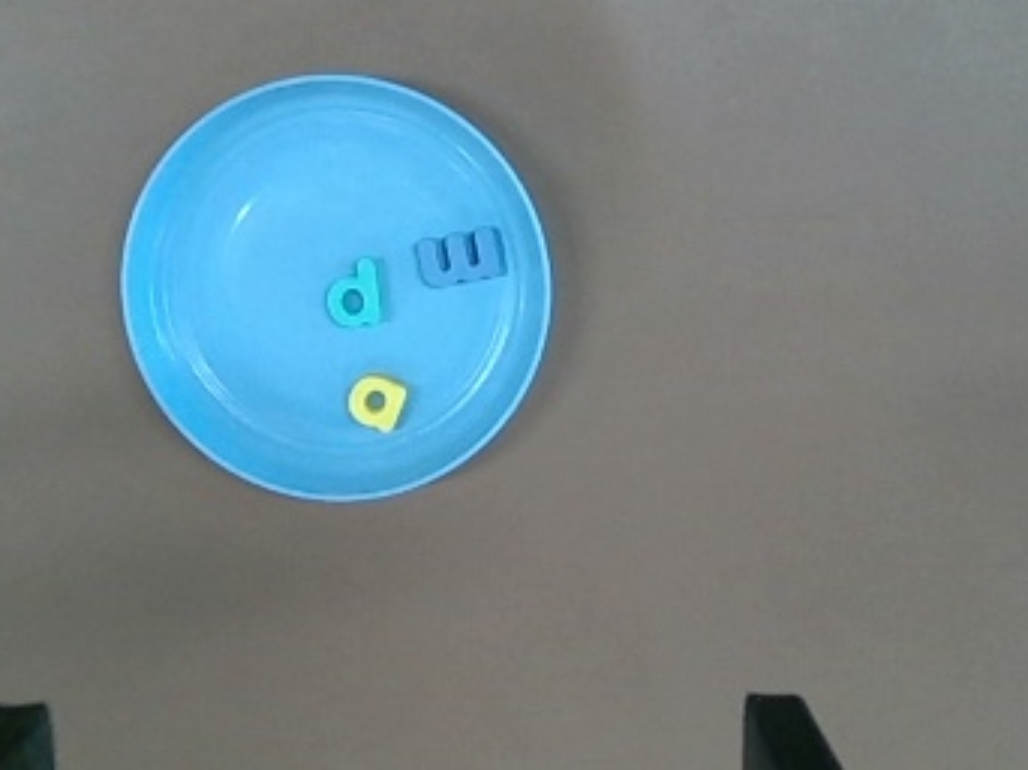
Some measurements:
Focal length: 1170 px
I'm about to grab the blue plate at (338, 251). How wide is it? Use mm. -> Roughly 197 millimeters.
Could you estimate how far the blue plate at (338, 251) is from the camera? Use mm. -> Roughly 551 millimeters.
